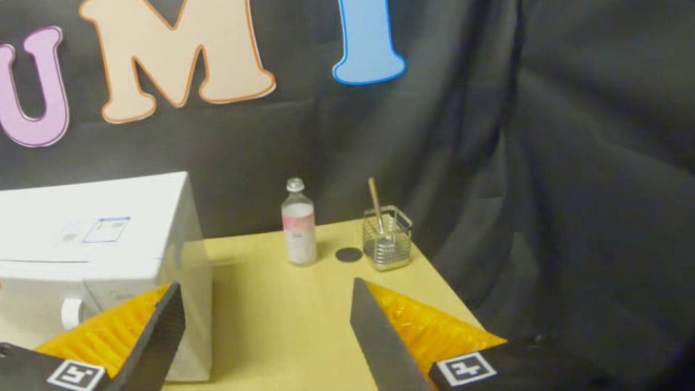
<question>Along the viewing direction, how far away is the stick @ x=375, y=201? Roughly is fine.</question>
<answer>About 67 centimetres from the camera.</answer>
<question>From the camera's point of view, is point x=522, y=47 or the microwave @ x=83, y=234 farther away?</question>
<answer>I think point x=522, y=47.</answer>
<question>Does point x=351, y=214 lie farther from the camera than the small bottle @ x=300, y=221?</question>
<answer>Yes</answer>
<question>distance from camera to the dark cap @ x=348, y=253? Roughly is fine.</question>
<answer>About 69 centimetres from the camera.</answer>
